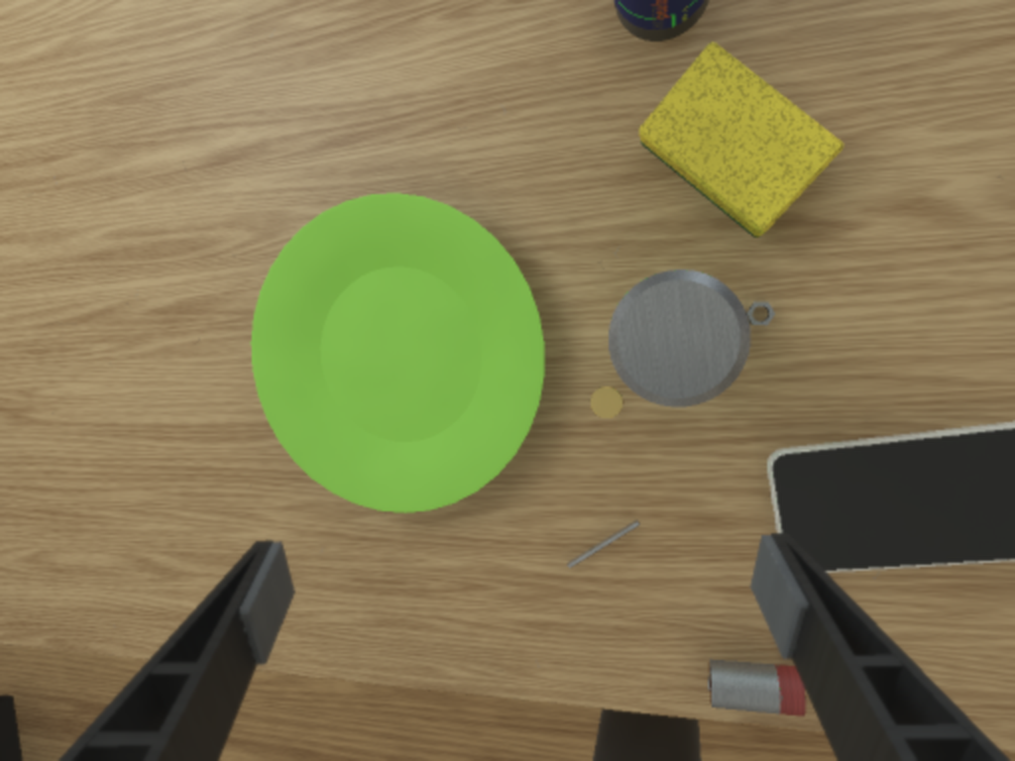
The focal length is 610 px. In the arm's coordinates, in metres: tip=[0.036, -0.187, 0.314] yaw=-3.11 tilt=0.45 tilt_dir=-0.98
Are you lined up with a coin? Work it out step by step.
Coin: at (607, 403)
Where the gripper would land: (623, 393)
Error right in the picture ~ -0.009 m
Error up in the picture ~ -0.006 m
Picture right, in the arm's axes = (cos(yaw), sin(yaw)) = (cos(-3.11), sin(-3.11)) = (-1.000, -0.032)
Picture up, in the arm's axes = (-sin(yaw), cos(yaw)) = (0.032, -1.000)
Move = error right * picture right + error up * picture up = -0.009 * (-1.000, -0.032) + (-0.006) * (0.032, -1.000) = (0.009, 0.006) m
Goal = tip + move = (0.036, -0.187) + (0.009, 0.006) = (0.045, -0.181) m
Length of the move = sqrt(0.009**2 + 0.006**2) = 0.011 m
Lined up (within 0.02 m)? 0.011 < 0.02, so yes
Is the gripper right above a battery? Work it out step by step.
Battery: at (756, 688)
Where the gripper would land: (623, 393)
Error right in the picture ~ 0.076 m
Error up in the picture ~ -0.164 m
Picture right, in the arm's axes = (cos(yaw), sin(yaw)) = (cos(-3.11), sin(-3.11)) = (-1.000, -0.032)
Picture up, in the arm's axes = (-sin(yaw), cos(yaw)) = (0.032, -1.000)
Move = error right * picture right + error up * picture up = 0.076 * (-1.000, -0.032) + (-0.164) * (0.032, -1.000) = (-0.081, 0.162) m
Goal = tip + move = (0.036, -0.187) + (-0.081, 0.162) = (-0.045, -0.025) m
Length of the move = sqrt((-0.081)**2 + 0.162**2) = 0.181 m
Lined up (within 0.02 m)? 0.181 >= 0.02, so no
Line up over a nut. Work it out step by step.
Nut: at (770, 314)
Where the gripper would land: (623, 393)
Error right in the picture ~ 0.082 m
Error up in the picture ~ 0.046 m
Picture right, in the arm's axes = (cos(yaw), sin(yaw)) = (cos(-3.11), sin(-3.11)) = (-1.000, -0.032)
Picture up, in the arm's axes = (-sin(yaw), cos(yaw)) = (0.032, -1.000)
Move = error right * picture right + error up * picture up = 0.082 * (-1.000, -0.032) + 0.046 * (0.032, -1.000) = (-0.081, -0.049) m
Goal = tip + move = (0.036, -0.187) + (-0.081, -0.049) = (-0.045, -0.236) m
Length of the move = sqrt((-0.081)**2 + (-0.049)**2) = 0.095 m
Lined up before moving (within 0.02 m)? 0.095 >= 0.02, so no
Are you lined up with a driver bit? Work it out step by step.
Driver bit: at (603, 543)
Where the gripper would land: (623, 393)
Error right in the picture ~ -0.012 m
Error up in the picture ~ -0.095 m
Picture right, in the arm's axes = (cos(yaw), sin(yaw)) = (cos(-3.11), sin(-3.11)) = (-1.000, -0.032)
Picture up, in the arm's axes = (-sin(yaw), cos(yaw)) = (0.032, -1.000)
Move = error right * picture right + error up * picture up = -0.012 * (-1.000, -0.032) + (-0.095) * (0.032, -1.000) = (0.009, 0.095) m
Goal = tip + move = (0.036, -0.187) + (0.009, 0.095) = (0.045, -0.092) m
Length of the move = sqrt(0.009**2 + 0.095**2) = 0.095 m
Lined up (within 0.02 m)? 0.095 >= 0.02, so no
